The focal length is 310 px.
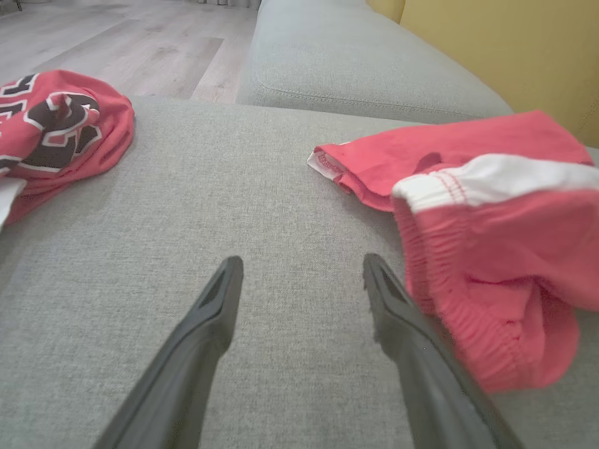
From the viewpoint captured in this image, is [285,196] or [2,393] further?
[285,196]

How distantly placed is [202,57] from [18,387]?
1.922 metres

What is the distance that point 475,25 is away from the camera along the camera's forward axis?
0.828 metres

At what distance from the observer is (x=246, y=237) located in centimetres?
18.9

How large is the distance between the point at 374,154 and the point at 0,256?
23.6cm

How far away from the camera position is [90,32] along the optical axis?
6.061 feet

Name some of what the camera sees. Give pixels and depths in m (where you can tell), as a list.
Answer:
- little white label (324, 164): 0.245 m
- elastic waistband (432, 300)

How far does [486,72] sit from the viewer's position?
769 mm

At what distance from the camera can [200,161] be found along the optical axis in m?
0.247

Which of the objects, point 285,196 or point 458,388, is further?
point 285,196

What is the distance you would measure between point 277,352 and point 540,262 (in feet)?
0.368

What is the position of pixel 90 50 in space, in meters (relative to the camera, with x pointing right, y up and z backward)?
(-1.093, 0.912, -1.592)

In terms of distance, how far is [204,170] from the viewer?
23.6 cm

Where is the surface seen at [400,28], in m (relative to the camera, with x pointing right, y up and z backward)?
(0.342, 0.665, -1.044)

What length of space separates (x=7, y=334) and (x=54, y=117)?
0.122 metres

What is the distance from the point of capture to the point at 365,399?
131 mm

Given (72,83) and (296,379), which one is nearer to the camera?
(296,379)

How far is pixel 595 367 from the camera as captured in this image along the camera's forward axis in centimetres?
15.0
